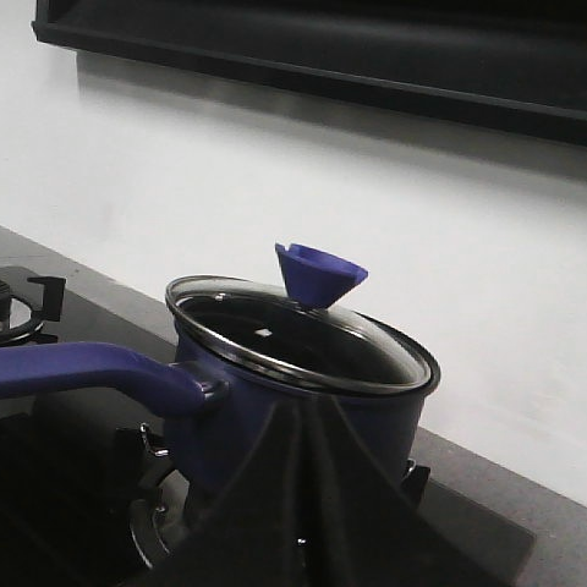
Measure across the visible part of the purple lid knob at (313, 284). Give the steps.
Real size ≈ 3.9 cm
Edge pixels: (308, 306), (323, 251)
Size in the image = √((323 - 308)² + (306 - 251)²) = 57 px
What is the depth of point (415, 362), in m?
0.390
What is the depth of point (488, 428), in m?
0.608
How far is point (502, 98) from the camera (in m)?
0.520
